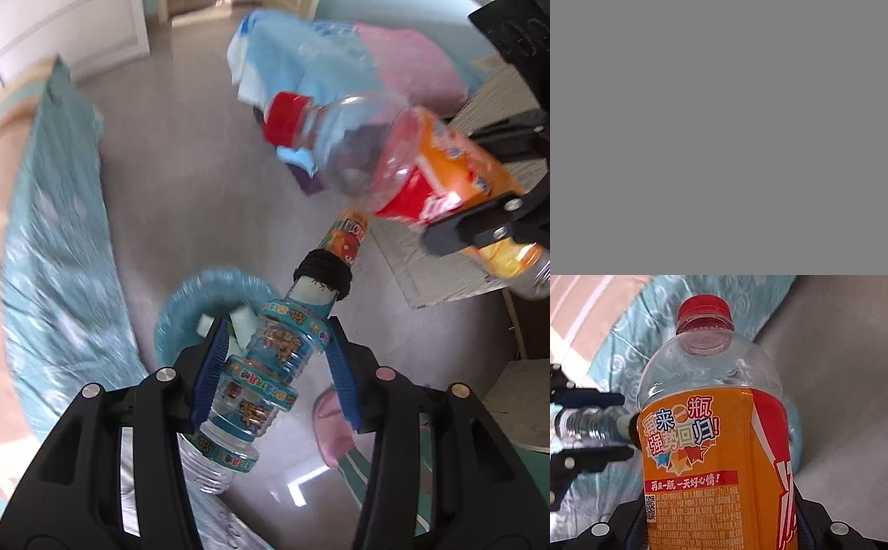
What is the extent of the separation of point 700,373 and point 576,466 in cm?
9.8

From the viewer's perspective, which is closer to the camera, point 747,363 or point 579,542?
point 579,542

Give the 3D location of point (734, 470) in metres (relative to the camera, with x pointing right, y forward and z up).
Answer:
(0.005, 0.074, -0.018)

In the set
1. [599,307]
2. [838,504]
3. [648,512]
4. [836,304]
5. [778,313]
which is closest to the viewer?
[648,512]

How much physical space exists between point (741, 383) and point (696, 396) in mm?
16

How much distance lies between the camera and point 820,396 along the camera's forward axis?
0.675 meters

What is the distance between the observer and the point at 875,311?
640 mm

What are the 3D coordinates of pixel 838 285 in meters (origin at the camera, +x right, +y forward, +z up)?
(0.415, 0.715, 0.448)

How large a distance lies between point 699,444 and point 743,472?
0.66 inches

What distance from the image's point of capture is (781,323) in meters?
0.782

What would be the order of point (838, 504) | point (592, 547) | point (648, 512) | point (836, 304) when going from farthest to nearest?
point (836, 304)
point (838, 504)
point (648, 512)
point (592, 547)

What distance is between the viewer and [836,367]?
0.670 meters

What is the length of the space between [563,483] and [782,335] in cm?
77.4

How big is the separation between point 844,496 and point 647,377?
2.140 feet

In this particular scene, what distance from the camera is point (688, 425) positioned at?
0.081 metres

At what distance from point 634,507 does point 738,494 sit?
0.042m

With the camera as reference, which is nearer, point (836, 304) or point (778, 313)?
point (836, 304)

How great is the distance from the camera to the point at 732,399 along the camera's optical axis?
8.0 cm

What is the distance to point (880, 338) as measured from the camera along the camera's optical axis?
2.032 feet

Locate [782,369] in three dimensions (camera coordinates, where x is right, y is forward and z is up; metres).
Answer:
(0.198, 0.747, 0.135)

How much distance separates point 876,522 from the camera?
20.51 inches

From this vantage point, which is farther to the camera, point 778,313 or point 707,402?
point 778,313

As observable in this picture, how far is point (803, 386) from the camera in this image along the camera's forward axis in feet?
2.313
